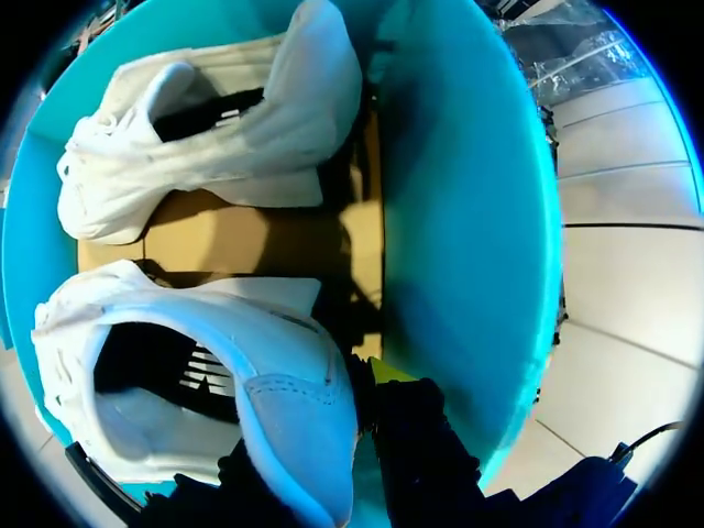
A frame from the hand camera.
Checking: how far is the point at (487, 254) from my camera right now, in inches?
2.5 in
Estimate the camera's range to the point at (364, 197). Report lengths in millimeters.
168 mm
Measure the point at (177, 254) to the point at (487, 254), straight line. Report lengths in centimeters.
20.5 cm
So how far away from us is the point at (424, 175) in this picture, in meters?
0.102 m
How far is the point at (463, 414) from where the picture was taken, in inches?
2.8 in
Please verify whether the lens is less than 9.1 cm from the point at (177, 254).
No
